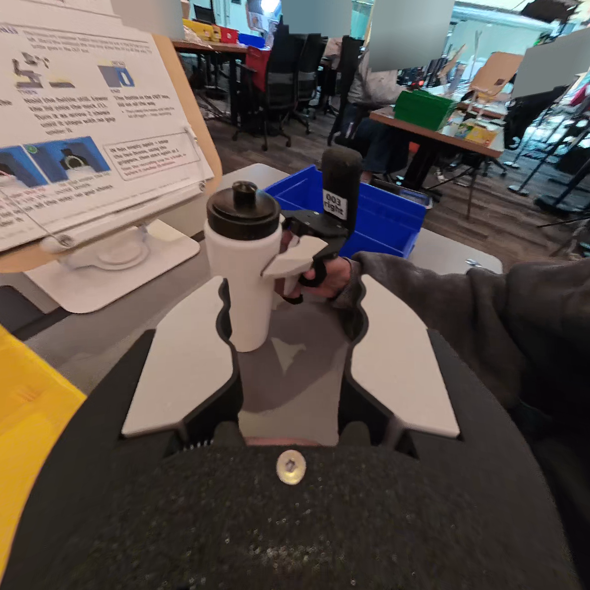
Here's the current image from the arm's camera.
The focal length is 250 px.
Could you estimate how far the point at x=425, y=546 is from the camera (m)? About 0.04 m.
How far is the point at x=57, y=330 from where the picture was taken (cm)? About 33 cm.
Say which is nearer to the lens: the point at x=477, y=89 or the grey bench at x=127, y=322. The grey bench at x=127, y=322.
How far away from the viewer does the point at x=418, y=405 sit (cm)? About 6 cm.
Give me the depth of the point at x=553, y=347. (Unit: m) About 0.30 m.
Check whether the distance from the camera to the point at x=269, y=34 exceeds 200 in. No.
